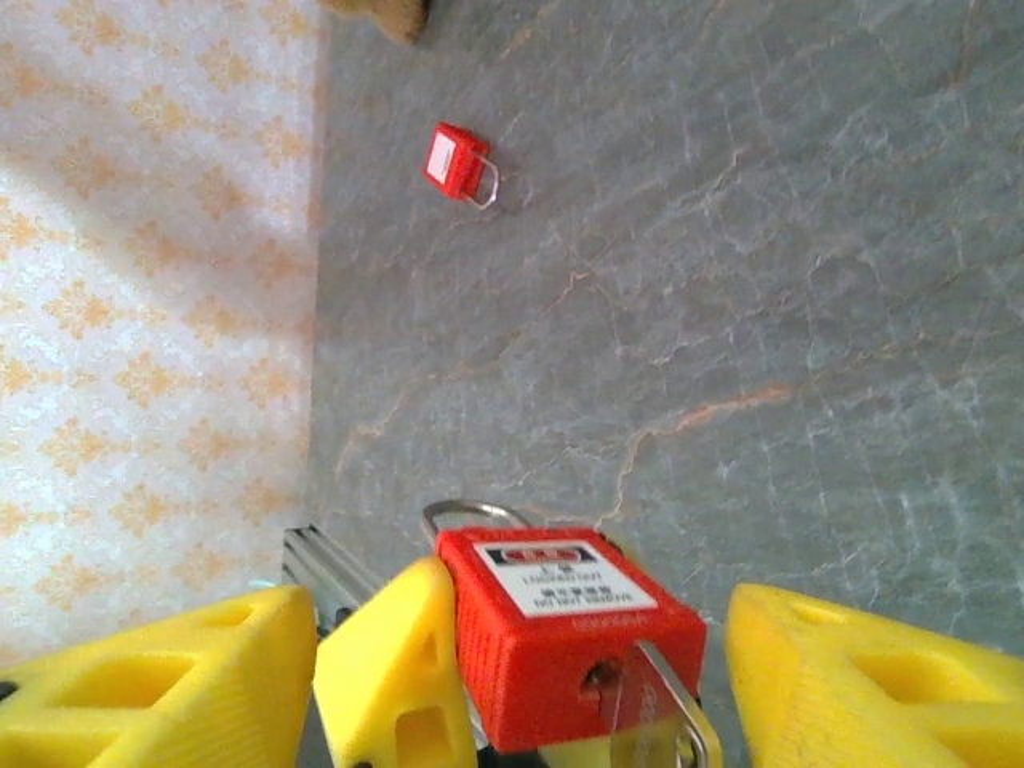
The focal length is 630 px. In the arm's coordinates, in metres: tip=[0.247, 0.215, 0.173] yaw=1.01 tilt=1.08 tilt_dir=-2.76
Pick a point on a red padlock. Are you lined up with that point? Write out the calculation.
Red padlock: at (456, 159)
Going straight down, the gripper lands at: (574, 604)
Gap right in the image ≈ -0.261 m
Gap up in the image ≈ 0.202 m
Image right, in the arm's axes = (cos(yaw), sin(yaw)) = (cos(1.01), sin(1.01)) = (0.532, 0.847)
Image up, in the arm's axes = (-sin(yaw), cos(yaw)) = (-0.847, 0.532)
Move = gap right * image right + gap up * image up = -0.261 * (0.532, 0.847) + 0.202 * (-0.847, 0.532) = (-0.310, -0.114) m
Goal = tip + move = (0.247, 0.215) + (-0.310, -0.114) = (-0.063, 0.101) m
Length of the move = sqrt((-0.310)^2 + (-0.114)^2) = 0.330 m
Lined up (within 0.02 m)? 0.330 >= 0.02, so no
